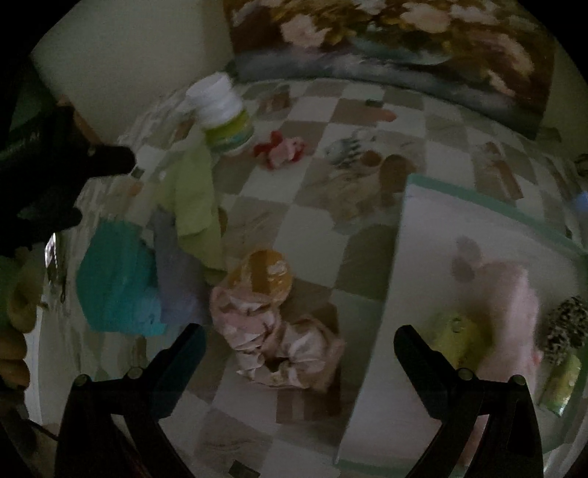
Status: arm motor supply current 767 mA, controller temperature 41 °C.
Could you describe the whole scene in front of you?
I'm looking down at a table with a beige and brown checkered covering, where several crumpled fabric items lie in the open. A teal container is on the left, a white-capped bottle is near the back, and a pale tray with a green rim holds more items on the right. Dark gripper parts show at the edges of my view, and a floral picture is at the back.
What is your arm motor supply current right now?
My arm motor supply current is 767 mA.
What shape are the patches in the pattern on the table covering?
Roughly square, like a checkerboard
Does the camera see the surface at (369, 414) from a shorter distance than the surface at (232, 160)?
Yes.
Q: distance between the pink scrunchie @ (279, 346) and the surface at (268, 140)?
~24 cm.
What depth would a depth sensor at the camera report for the surface at (274, 414)?
~15 cm.
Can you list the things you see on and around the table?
I see crumpled pieces of fabric, a teal container, a small bottle with a white cap, a pale tray with a green rim holding more items, a checkered table covering and a floral picture.
